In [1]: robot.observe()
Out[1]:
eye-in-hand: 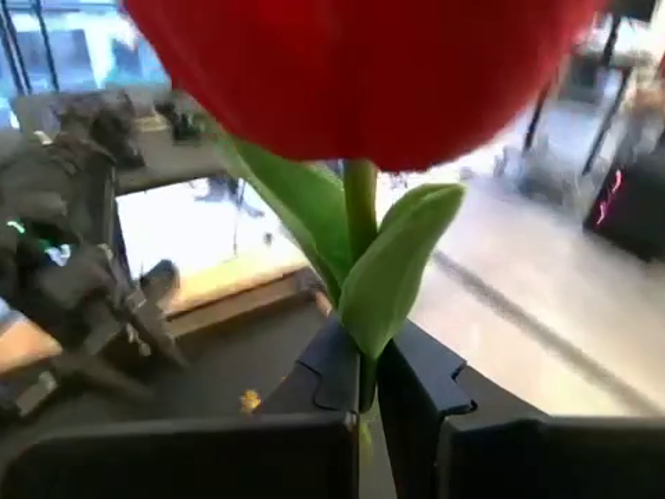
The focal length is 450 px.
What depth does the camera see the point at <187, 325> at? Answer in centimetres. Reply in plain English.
The distance between the lens and the point at <187, 325> is 76.8 centimeters.

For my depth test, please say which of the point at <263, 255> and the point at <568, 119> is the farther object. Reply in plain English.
For the point at <263, 255> versus the point at <568, 119>, the deeper object is the point at <568, 119>.

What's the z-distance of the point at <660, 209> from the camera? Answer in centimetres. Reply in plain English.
From the viewpoint of this photo, the point at <660, 209> is 261.7 centimeters away.

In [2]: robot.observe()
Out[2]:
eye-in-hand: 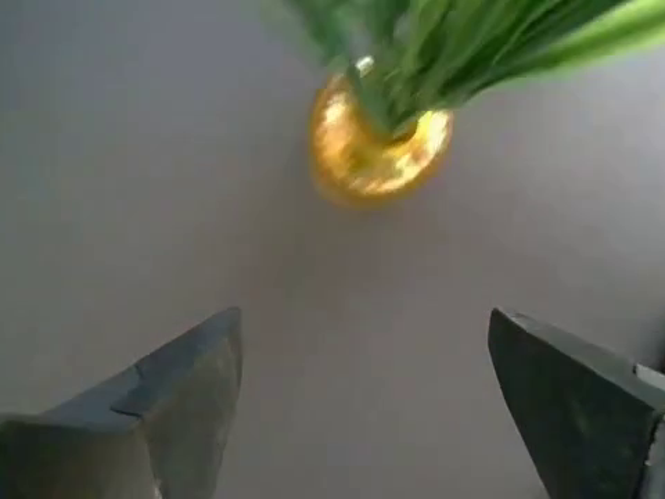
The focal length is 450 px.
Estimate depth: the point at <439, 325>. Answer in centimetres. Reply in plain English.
The depth of the point at <439, 325> is 27.4 centimeters.

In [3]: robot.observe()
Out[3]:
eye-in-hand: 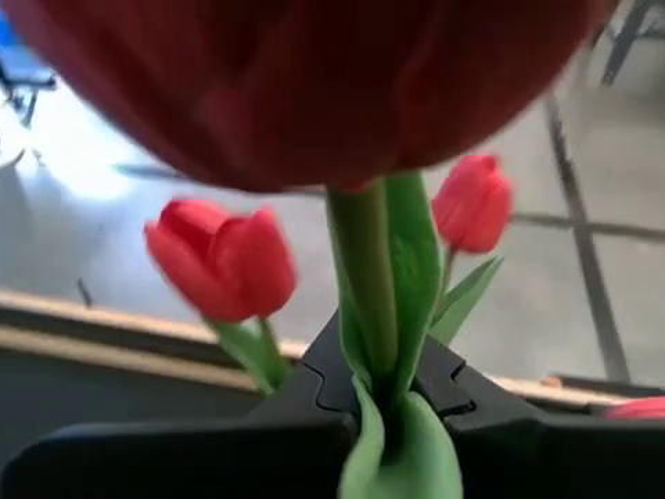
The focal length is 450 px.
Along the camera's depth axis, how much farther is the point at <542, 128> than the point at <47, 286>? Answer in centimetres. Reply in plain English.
The point at <542, 128> is more remote from the camera than the point at <47, 286> by 90.2 centimeters.

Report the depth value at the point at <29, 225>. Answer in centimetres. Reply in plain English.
The range from the camera to the point at <29, 225> is 185.2 centimeters.

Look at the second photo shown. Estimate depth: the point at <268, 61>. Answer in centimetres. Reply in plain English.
The point at <268, 61> is at a depth of 26.0 centimeters.

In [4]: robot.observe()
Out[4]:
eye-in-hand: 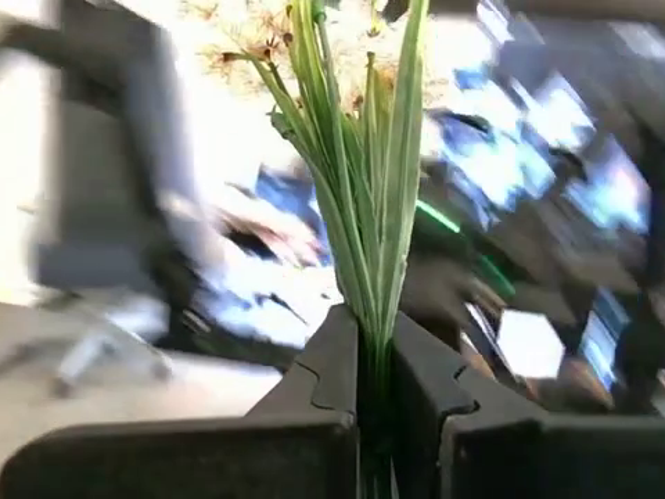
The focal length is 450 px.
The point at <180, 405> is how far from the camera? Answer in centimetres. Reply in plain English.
In camera coordinates, the point at <180, 405> has a depth of 183.6 centimeters.

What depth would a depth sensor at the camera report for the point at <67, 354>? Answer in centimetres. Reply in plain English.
The range from the camera to the point at <67, 354> is 211.1 centimeters.

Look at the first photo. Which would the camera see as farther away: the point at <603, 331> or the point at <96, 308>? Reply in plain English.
Of the point at <603, 331> and the point at <96, 308>, the one sitting further away is the point at <603, 331>.

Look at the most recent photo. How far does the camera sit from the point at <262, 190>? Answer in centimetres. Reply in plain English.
The point at <262, 190> appears at a camera distance of 245.3 centimeters.

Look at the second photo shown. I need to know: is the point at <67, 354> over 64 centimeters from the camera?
no

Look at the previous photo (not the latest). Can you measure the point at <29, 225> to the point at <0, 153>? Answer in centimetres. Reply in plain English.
The direct distance between the point at <29, 225> and the point at <0, 153> works out to 64.9 centimeters.

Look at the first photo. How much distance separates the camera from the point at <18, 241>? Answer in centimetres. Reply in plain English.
Relative to the camera, the point at <18, 241> sits at a depth of 36.7 centimeters.

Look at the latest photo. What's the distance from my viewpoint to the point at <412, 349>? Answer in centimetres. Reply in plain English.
The picture puts the point at <412, 349> at a depth of 8.6 centimeters.

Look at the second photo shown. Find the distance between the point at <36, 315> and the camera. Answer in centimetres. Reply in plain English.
The picture puts the point at <36, 315> at a depth of 25.6 centimeters.

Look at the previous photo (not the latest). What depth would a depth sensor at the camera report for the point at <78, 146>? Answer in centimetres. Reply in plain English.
The point at <78, 146> appears at a camera distance of 227.4 centimeters.

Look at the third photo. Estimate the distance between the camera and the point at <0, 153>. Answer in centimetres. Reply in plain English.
In camera coordinates, the point at <0, 153> has a depth of 221.4 centimeters.

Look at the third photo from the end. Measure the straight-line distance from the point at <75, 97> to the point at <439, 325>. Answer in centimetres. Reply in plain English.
The estimated distance from the point at <439, 325> to the point at <75, 97> is 24.8 centimeters.

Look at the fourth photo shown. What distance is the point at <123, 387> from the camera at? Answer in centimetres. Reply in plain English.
Looking through the camera, the point at <123, 387> is about 190.3 centimeters away.

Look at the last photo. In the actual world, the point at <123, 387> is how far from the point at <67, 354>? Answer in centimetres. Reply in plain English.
Taking depth into account, the point at <123, 387> and the point at <67, 354> are 42.9 centimeters apart.

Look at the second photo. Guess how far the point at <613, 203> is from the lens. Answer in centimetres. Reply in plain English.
The distance between the camera and the point at <613, 203> comes out to 27.9 centimeters.

